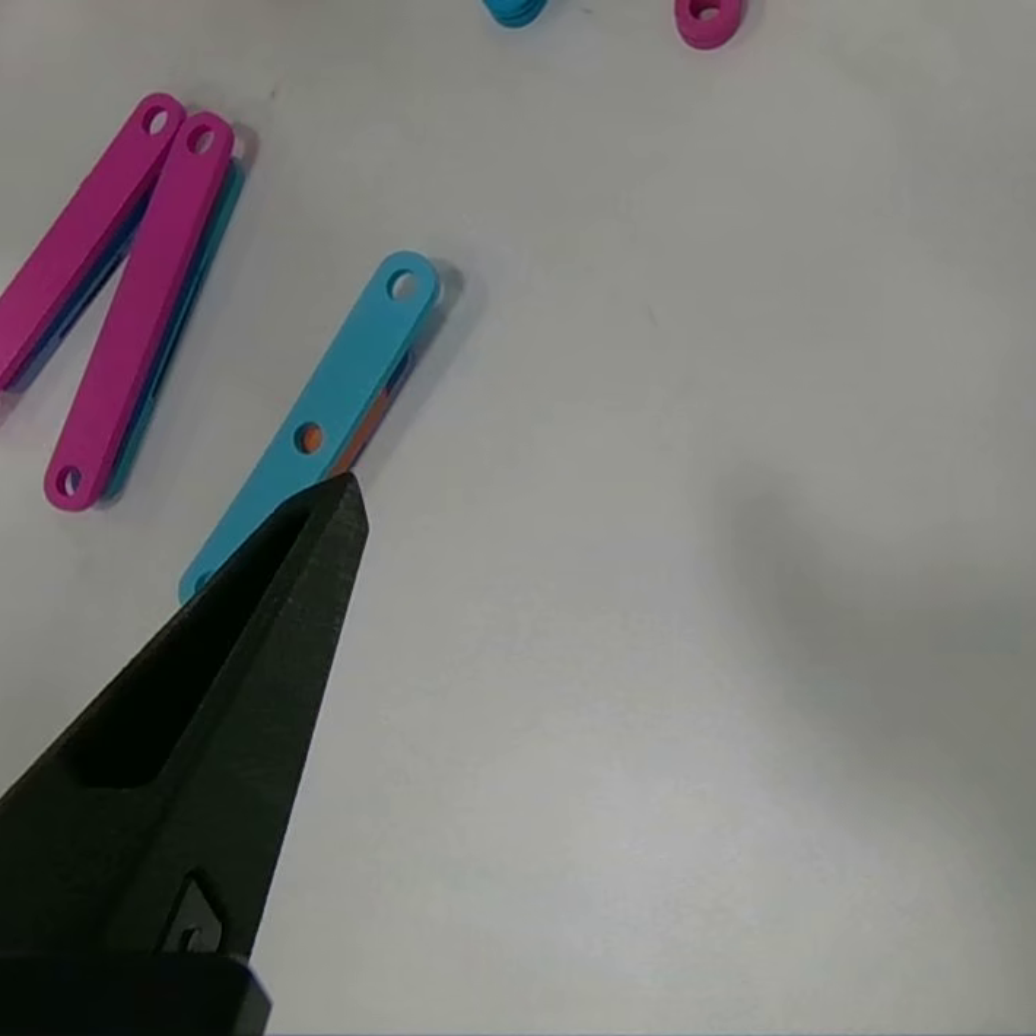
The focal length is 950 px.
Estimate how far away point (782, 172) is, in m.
0.253
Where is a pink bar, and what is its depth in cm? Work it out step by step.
Position in the image: (190, 180)
Endpoints: (66, 510), (215, 116)
Size in pixels = sqrt((215 - 66)^2 + (510 - 116)^2) = 421 px
Actual size: about 12.8 cm
Distance from the camera = focal length * actual size / size in pixels = 950 * 12.8 / 421 = 28.9 cm
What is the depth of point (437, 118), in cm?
28.4
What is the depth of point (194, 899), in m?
0.077
